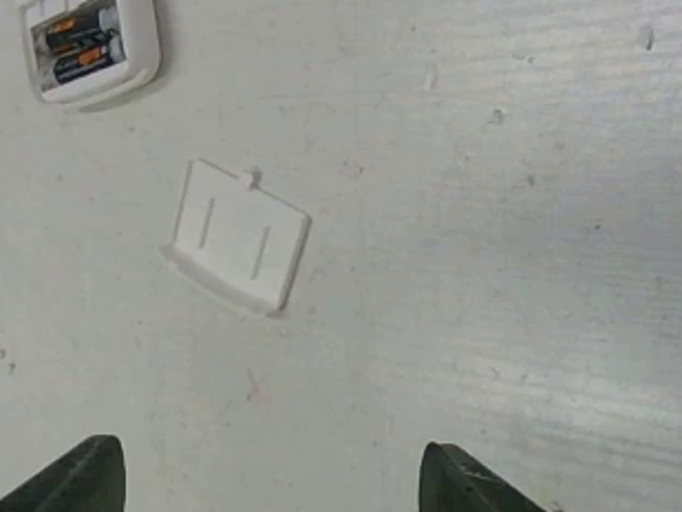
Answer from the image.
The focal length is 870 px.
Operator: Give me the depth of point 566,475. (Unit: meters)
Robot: 0.217
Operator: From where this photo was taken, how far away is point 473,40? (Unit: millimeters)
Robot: 221
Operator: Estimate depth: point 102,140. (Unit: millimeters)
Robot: 301
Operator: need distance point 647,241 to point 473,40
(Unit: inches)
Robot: 2.5
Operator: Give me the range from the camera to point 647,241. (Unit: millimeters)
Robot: 201
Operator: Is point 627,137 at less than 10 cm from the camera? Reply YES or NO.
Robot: NO
